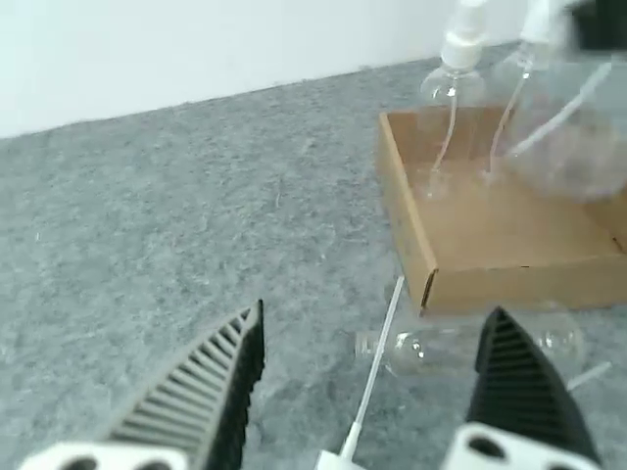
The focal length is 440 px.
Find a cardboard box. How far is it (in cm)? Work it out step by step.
Pixel: (480, 247)
Edges: (388, 214), (584, 206)
Span in pixels = sqrt((584 - 388)^2 + (214 - 206)^2) = 196 px
Real span: about 16.2 cm
Distance from the camera = focal length * real span / span in pixels = 440 * 16.2 / 196 = 36.4 cm
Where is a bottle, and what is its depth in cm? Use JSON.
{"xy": [454, 87], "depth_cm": 30.0}
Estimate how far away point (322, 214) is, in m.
0.369
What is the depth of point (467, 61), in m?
0.283
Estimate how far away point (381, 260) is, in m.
0.331
